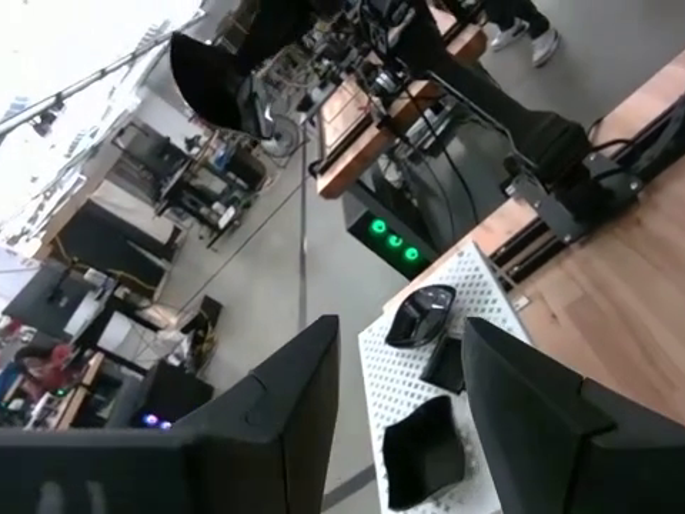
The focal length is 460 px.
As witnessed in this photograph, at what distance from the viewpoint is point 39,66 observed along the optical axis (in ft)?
15.419

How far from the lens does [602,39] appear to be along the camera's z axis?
2.523 metres

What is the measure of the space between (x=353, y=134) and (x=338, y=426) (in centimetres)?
138.4

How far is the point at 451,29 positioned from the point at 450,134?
118.2 cm

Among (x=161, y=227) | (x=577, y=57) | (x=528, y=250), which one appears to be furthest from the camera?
(x=161, y=227)

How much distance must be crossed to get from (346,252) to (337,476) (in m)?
1.651

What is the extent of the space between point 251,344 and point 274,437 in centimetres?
374.7

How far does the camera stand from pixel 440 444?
0.440 meters

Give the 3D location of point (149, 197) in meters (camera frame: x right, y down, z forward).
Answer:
(-2.220, -0.682, 5.440)

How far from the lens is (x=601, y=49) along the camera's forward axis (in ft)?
8.104

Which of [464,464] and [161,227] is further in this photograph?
[161,227]

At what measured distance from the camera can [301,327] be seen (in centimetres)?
320.6

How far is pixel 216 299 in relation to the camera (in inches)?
198.70

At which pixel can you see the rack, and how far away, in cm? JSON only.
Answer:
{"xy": [400, 377], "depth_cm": 56.1}

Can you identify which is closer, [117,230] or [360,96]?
[360,96]

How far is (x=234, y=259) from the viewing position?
208.24 inches

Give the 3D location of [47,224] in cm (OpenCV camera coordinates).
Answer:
(-288.5, -31.5, 466.2)

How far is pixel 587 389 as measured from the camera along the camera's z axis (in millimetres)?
69
